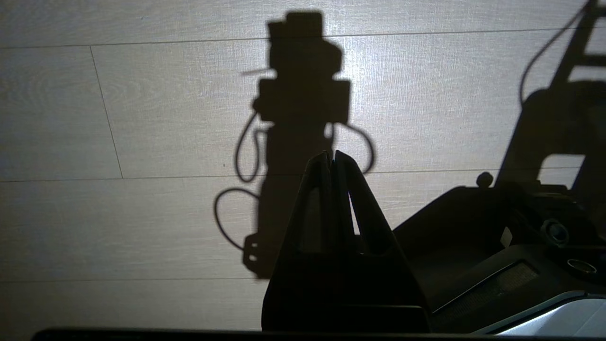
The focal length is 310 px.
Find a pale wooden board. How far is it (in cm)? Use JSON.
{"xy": [55, 135], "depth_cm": 46.9}
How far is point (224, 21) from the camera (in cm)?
40.9
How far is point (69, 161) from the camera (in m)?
0.483
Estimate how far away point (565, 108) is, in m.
0.439
